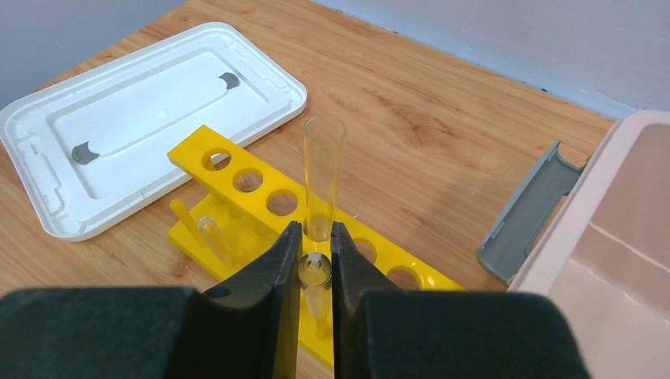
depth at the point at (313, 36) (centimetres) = 49
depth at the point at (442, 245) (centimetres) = 32
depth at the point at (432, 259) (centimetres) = 31
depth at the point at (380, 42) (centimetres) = 49
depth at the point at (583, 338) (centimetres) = 27
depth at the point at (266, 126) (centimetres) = 37
